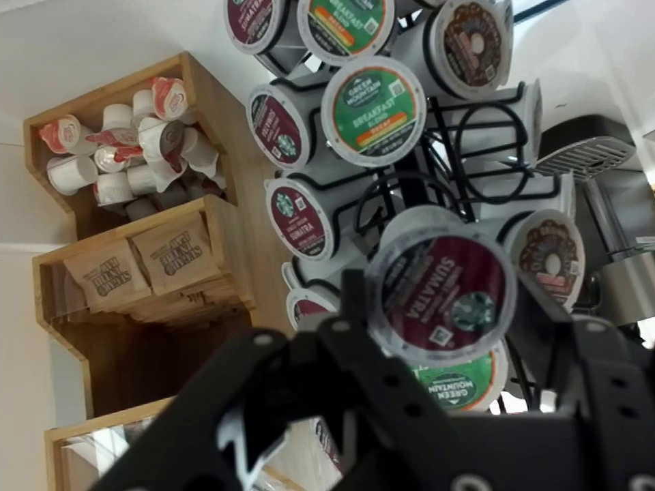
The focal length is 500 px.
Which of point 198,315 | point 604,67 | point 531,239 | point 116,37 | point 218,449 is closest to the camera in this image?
point 218,449

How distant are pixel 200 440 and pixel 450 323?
9.2 centimetres

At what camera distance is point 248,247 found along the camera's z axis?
40.7 cm

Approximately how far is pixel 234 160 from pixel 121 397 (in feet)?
0.764

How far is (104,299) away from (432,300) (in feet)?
1.115

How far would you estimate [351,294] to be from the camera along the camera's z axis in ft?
0.471

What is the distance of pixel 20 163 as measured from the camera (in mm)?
482

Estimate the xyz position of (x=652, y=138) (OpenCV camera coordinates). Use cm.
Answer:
(53.9, -17.7, 81.2)

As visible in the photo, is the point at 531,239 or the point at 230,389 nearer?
the point at 230,389

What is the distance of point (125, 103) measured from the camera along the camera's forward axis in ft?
1.465

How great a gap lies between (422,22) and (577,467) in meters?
0.215

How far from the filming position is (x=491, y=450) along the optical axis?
0.086 meters

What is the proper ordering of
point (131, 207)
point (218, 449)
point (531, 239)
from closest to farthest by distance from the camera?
point (218, 449) < point (531, 239) < point (131, 207)

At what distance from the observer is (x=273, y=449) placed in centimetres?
11.7

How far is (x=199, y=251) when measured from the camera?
38.4 cm

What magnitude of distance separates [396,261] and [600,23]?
47.9 centimetres

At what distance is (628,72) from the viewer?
1.957 feet

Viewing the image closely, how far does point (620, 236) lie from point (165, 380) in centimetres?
76.9

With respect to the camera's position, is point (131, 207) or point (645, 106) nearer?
point (131, 207)

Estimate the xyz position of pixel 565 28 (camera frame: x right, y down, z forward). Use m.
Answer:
(0.235, -0.215, 0.488)

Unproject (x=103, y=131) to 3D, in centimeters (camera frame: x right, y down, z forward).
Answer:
(-19.4, -9.9, 44.1)

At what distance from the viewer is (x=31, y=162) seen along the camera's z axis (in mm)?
444

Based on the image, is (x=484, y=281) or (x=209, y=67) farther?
(x=209, y=67)
